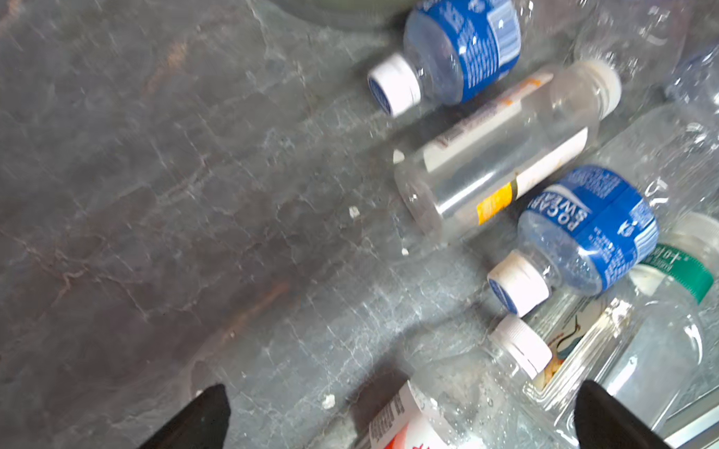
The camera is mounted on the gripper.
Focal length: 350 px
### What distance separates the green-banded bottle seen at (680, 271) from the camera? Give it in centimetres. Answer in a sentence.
The camera sees the green-banded bottle seen at (680, 271) at a depth of 19.1 cm.

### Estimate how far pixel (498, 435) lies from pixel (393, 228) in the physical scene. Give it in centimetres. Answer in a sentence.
Measured in 3D, the distance from pixel (393, 228) to pixel (498, 435) is 12.7 cm.

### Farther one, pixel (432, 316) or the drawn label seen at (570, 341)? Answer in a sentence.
Out of pixel (432, 316) and the drawn label seen at (570, 341), the one further from the camera is pixel (432, 316).

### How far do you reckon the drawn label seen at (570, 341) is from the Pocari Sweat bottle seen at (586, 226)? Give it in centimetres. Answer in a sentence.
In the real scene, the drawn label seen at (570, 341) and the Pocari Sweat bottle seen at (586, 226) are separated by 6.6 cm, point to point.

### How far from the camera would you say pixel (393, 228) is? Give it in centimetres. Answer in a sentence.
The camera sees pixel (393, 228) at a depth of 24.4 cm.

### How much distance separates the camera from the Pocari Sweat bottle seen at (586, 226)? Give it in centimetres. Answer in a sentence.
The distance from the camera to the Pocari Sweat bottle seen at (586, 226) is 17.8 cm.

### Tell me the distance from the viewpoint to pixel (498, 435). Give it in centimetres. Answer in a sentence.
Relative to the camera, pixel (498, 435) sits at a depth of 17.8 cm.

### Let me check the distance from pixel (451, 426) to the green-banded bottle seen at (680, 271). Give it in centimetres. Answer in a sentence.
The green-banded bottle seen at (680, 271) lies at a distance from pixel (451, 426) of about 16.1 cm.

